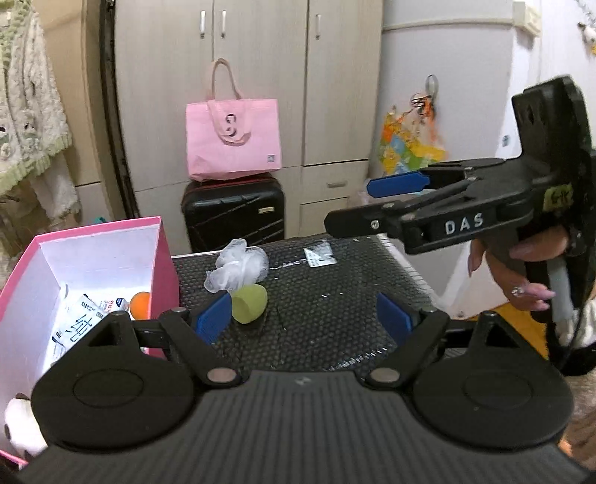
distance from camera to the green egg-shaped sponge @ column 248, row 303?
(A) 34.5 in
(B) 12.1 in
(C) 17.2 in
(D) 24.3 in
B
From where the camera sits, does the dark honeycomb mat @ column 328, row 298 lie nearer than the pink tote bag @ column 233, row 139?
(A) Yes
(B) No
A
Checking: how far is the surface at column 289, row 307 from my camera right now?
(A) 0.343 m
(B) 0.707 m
A
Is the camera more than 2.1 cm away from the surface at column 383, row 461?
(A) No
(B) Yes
B
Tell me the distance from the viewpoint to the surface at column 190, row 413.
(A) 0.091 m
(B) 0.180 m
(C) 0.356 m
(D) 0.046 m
D
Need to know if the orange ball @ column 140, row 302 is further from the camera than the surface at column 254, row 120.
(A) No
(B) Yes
A
